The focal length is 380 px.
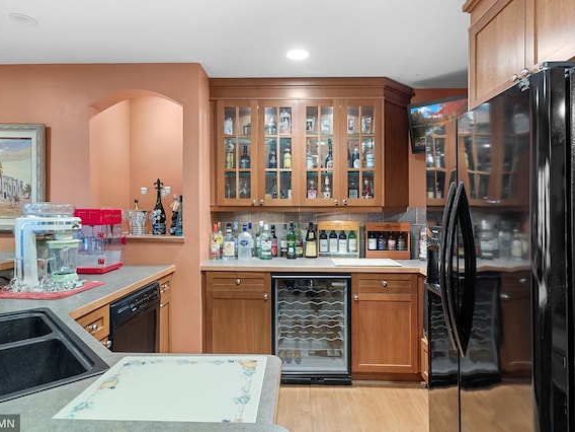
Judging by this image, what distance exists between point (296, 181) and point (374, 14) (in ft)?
4.72

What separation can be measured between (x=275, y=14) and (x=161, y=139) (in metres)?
1.76

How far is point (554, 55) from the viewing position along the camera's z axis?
1.39 metres

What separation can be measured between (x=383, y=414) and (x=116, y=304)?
1.85 meters

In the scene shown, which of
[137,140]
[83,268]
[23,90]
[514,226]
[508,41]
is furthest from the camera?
[137,140]

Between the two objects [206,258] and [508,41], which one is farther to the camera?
[206,258]

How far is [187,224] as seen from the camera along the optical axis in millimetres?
2919

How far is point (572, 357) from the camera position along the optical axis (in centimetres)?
92

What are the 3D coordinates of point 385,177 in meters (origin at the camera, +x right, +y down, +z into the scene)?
(0.85, -0.33, 3.30)

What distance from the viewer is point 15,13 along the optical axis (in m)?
2.13

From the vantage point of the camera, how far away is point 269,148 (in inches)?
131

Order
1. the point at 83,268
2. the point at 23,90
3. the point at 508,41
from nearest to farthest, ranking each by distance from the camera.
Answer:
1. the point at 508,41
2. the point at 83,268
3. the point at 23,90

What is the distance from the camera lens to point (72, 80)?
286 cm

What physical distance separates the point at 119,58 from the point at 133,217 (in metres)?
1.23

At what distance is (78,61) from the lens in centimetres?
281

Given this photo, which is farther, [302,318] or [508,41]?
[302,318]

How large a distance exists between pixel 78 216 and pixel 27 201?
2.51 ft

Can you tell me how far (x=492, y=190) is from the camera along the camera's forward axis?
1.16 metres

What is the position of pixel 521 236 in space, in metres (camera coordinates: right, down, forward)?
(0.62, 0.05, 1.01)

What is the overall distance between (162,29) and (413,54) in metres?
1.75

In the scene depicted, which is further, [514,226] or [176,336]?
[176,336]

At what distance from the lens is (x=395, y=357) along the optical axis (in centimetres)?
293

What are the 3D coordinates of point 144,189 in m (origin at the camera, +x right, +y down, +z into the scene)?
(-1.19, -0.22, 3.09)
